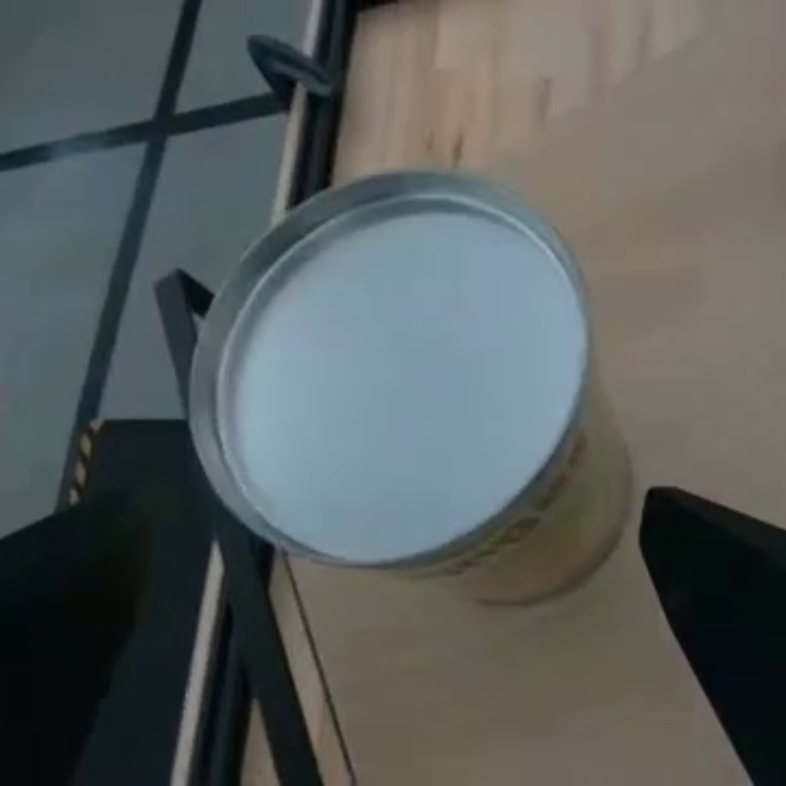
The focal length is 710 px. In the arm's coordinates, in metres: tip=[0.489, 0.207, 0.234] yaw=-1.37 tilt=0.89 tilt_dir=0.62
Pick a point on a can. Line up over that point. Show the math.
Can: at (407, 394)
Going straight down, the gripper lands at: (415, 523)
Gap right in the image ≈ 0.001 m
Gap up in the image ≈ 0.020 m
Image right, in the arm's axes = (cos(yaw), sin(yaw)) = (cos(-1.37), sin(-1.37)) = (0.199, -0.980)
Image up, in the arm's axes = (-sin(yaw), cos(yaw)) = (0.980, 0.199)
Move = gap right · image right + gap up · image up = 0.001 · (0.199, -0.980) + 0.020 · (0.980, 0.199) = (0.020, 0.003) m
Goal = tip + move = (0.489, 0.207) + (0.020, 0.003) = (0.509, 0.210) m
Length of the move = √(0.020² + 0.003²) = 0.02022 m
Lined up before moving (within 0.02 m)? 0.02022 ≥ 0.02, so no
